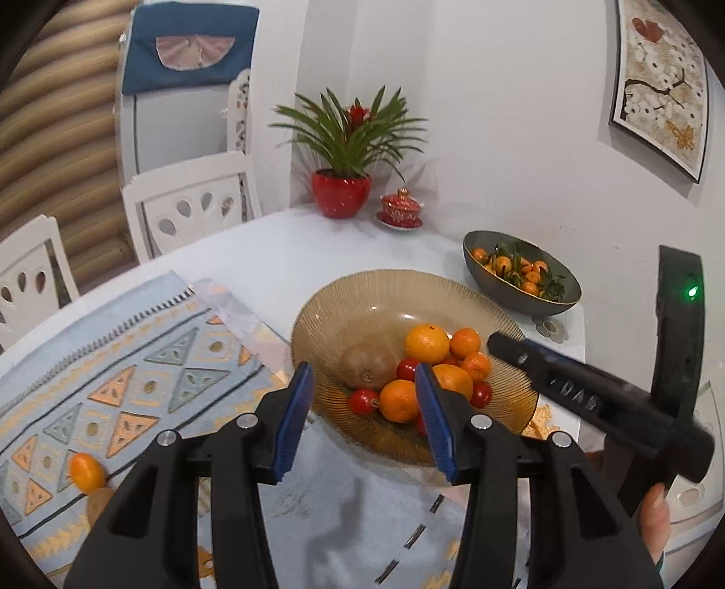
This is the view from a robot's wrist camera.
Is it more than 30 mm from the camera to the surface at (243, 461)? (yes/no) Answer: Yes
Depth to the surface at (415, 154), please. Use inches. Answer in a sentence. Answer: The z-distance from the camera to the surface at (415, 154) is 25.6 in.
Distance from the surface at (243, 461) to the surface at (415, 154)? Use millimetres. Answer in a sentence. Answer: The actual distance between the surface at (415, 154) and the surface at (243, 461) is close to 744 mm.
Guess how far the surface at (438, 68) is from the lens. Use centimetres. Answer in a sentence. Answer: Along the camera's viewing axis, the surface at (438, 68) is 49.2 cm out.
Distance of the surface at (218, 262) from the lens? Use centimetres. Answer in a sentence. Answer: Along the camera's viewing axis, the surface at (218, 262) is 47.9 cm out.
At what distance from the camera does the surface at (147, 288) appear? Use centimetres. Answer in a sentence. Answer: Along the camera's viewing axis, the surface at (147, 288) is 38.5 cm out.
